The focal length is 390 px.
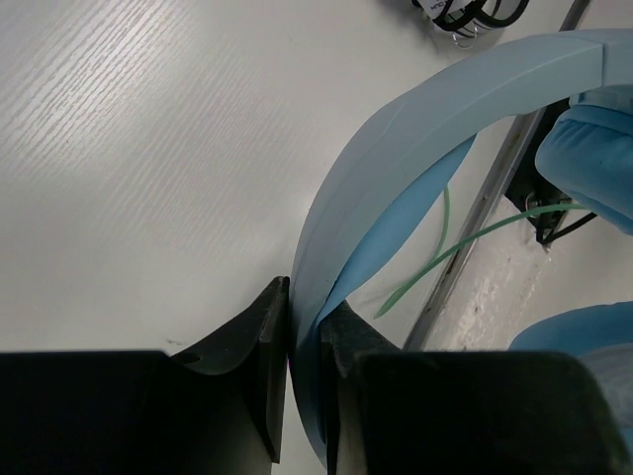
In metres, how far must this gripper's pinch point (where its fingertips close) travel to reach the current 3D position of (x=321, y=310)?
0.047

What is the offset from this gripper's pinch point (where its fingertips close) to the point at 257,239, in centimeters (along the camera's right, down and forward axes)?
(-4.2, -1.9, 15.0)

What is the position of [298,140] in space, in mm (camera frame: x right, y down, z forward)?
(-17, -83, 312)

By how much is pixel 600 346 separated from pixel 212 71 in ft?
0.934

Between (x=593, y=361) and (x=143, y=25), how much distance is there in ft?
1.053

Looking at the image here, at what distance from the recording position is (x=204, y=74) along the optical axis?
0.278 meters

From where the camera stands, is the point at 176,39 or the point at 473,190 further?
the point at 473,190

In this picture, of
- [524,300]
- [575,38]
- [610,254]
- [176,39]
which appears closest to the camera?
[575,38]

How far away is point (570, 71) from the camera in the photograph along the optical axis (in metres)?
0.085

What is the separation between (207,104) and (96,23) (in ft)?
0.268

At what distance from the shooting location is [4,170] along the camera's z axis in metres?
0.228

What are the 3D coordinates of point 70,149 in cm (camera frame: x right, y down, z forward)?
(-15.8, -5.9, 24.3)

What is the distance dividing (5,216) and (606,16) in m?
0.669

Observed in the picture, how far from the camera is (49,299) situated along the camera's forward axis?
24.0cm

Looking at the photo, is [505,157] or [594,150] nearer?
[594,150]

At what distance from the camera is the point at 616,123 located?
0.111 meters

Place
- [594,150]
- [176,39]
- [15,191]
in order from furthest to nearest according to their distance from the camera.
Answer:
[176,39] → [15,191] → [594,150]

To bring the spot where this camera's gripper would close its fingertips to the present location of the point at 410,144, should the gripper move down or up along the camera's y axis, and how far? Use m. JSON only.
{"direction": "up", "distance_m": 0.039}

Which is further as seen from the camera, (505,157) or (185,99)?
(505,157)

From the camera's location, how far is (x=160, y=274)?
26.9 cm

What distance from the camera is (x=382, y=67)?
0.346 metres

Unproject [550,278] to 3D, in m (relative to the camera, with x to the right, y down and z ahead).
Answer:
(0.277, 0.042, 0.459)

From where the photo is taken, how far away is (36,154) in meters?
0.235

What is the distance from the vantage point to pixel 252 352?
7.8 centimetres

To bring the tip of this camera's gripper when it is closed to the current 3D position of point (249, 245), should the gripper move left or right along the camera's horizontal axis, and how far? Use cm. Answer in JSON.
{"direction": "left", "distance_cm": 4.7}

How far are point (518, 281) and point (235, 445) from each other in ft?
1.442

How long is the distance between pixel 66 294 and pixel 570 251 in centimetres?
52.6
